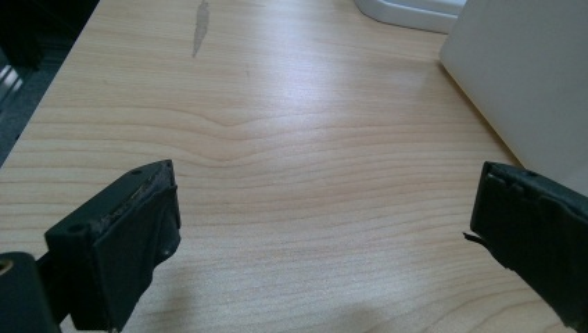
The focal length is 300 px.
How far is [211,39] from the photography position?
0.218m

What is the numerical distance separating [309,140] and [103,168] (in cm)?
10.0

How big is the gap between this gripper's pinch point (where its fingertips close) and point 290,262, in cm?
3.8

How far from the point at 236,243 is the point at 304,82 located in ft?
0.411

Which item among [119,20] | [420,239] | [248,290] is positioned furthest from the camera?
[119,20]

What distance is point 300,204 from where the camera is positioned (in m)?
0.138

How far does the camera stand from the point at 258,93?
186 millimetres

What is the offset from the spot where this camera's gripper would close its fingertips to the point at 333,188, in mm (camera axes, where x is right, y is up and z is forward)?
(9, -8, 37)

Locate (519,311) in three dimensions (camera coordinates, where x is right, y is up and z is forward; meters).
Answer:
(0.094, -0.061, 0.125)

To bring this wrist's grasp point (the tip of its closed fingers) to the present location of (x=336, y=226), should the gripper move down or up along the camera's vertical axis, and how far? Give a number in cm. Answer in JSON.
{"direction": "down", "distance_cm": 2.5}

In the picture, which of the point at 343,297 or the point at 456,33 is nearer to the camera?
the point at 343,297

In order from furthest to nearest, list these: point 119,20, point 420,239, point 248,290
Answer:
point 119,20
point 420,239
point 248,290

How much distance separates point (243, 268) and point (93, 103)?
0.381ft

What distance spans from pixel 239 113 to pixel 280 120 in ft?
0.078

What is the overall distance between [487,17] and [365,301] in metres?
0.211

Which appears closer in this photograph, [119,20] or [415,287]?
[415,287]

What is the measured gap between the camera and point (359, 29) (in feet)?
0.926

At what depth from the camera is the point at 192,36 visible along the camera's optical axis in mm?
214

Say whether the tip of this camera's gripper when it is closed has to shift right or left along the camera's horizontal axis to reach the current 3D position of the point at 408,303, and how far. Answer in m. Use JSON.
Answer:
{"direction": "right", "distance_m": 0.035}

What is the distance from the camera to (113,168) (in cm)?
13.0

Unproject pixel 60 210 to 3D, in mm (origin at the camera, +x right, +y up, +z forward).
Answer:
(-88, -16, 113)

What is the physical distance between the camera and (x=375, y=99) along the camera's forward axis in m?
0.208

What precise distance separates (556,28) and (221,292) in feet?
0.712

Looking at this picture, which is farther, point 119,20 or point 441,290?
point 119,20

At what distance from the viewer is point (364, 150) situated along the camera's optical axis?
0.171 meters

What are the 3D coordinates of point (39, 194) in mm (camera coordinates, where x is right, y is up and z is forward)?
(-98, -11, 115)

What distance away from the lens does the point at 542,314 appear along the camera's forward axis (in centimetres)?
12.7
